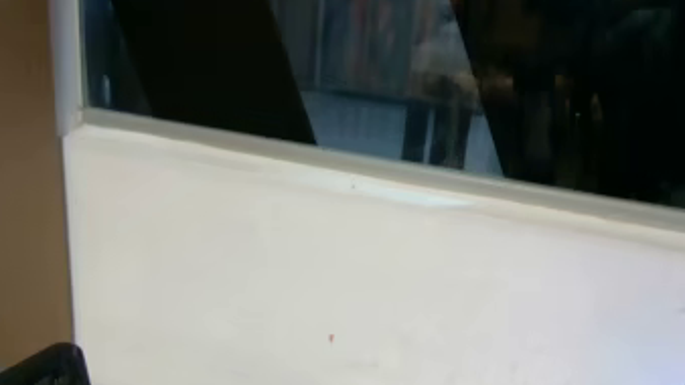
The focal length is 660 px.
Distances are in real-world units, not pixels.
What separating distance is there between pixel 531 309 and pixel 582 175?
0.150m

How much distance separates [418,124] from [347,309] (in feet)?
0.739

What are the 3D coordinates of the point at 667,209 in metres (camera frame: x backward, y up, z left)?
(-0.639, -0.017, -0.325)

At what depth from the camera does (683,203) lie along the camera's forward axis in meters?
0.637

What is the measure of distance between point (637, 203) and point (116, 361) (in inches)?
26.44

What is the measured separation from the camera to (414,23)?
665mm

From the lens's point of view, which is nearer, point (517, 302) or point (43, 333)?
point (517, 302)

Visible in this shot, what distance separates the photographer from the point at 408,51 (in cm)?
67.6

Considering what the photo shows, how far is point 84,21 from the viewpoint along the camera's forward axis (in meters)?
0.773

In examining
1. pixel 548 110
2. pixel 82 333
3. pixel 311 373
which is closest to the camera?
pixel 548 110

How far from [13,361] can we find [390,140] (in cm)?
50.1

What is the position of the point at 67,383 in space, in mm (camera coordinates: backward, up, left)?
(-94, -26, 37)

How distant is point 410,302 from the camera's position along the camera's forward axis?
0.730 m

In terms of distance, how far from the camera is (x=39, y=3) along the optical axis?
71.3 centimetres

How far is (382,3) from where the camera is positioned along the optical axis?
0.668 metres

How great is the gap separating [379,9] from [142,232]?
1.281 feet

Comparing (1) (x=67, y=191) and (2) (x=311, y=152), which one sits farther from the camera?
(1) (x=67, y=191)

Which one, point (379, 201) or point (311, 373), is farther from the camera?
point (311, 373)

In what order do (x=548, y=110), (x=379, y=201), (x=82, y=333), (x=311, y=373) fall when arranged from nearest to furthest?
1. (x=548, y=110)
2. (x=379, y=201)
3. (x=311, y=373)
4. (x=82, y=333)

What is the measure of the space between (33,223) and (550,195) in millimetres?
576

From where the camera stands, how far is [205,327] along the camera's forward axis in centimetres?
82.8

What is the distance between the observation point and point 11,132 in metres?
0.714

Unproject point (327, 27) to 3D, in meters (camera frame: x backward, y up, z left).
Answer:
(-0.696, 0.177, 0.015)
